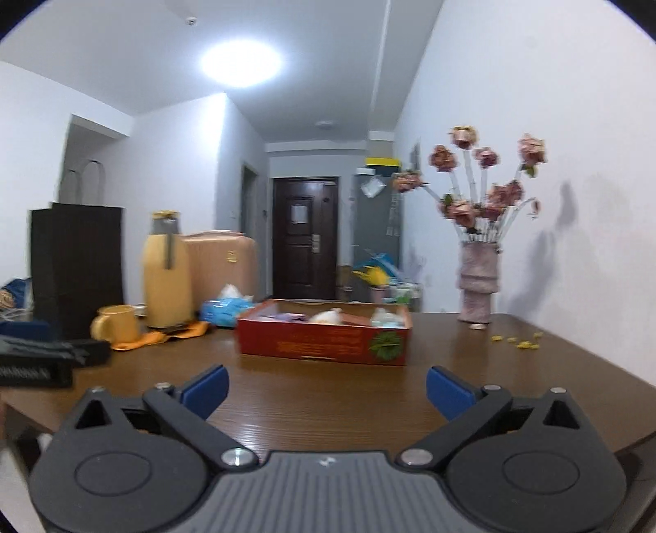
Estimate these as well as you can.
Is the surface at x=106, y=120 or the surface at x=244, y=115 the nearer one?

The surface at x=106, y=120.

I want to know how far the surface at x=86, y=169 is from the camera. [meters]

~2.87 m.

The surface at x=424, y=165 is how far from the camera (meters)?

~2.18 m.

